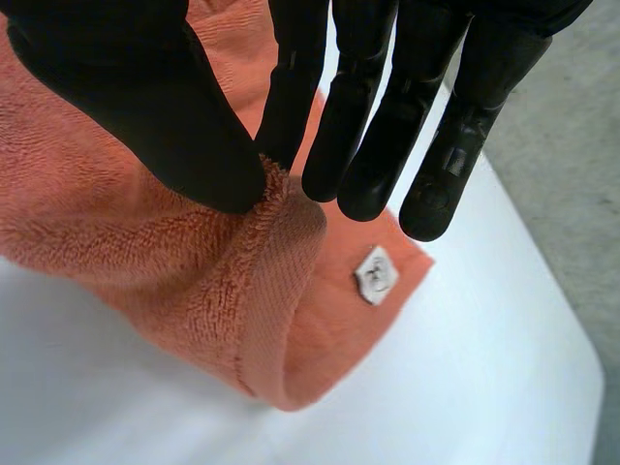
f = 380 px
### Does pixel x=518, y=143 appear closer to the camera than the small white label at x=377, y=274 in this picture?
No.

